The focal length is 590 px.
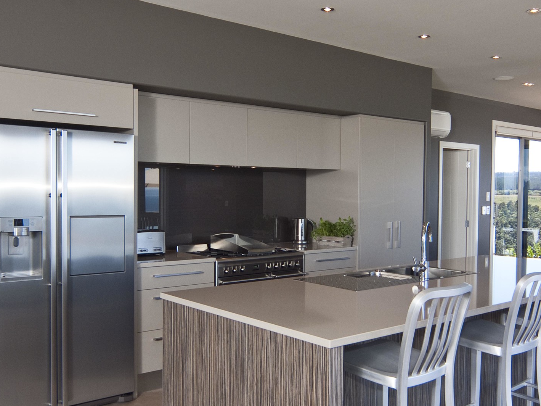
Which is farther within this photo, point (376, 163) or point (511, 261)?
point (376, 163)

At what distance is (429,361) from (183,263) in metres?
2.15

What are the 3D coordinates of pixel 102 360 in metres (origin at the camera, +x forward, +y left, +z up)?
(3.61, 1.02, -0.96)

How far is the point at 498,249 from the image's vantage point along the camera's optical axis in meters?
7.93

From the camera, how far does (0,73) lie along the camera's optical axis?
3200mm

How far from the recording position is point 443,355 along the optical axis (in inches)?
89.7

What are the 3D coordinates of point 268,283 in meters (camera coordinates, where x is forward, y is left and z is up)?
(3.03, 0.01, -0.41)

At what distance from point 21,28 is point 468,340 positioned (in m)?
2.83

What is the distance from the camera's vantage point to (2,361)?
3243mm

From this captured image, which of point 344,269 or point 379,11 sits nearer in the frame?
point 379,11

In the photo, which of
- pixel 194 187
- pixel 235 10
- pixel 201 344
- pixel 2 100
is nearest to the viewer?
pixel 201 344

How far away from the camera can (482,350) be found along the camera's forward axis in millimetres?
2616

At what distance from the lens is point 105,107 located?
3.59m

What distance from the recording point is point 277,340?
7.05ft

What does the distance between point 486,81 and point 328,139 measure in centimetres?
226

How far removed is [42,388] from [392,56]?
150 inches

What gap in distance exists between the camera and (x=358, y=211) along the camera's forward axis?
5045 mm

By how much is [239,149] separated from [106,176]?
1.24 metres

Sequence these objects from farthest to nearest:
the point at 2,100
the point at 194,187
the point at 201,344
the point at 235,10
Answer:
the point at 194,187, the point at 235,10, the point at 2,100, the point at 201,344

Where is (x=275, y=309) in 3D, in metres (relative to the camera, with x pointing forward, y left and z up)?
(2.38, -0.02, -0.43)

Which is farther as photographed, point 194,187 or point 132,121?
point 194,187

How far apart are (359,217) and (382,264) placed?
0.55 meters

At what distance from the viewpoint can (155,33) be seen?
149 inches
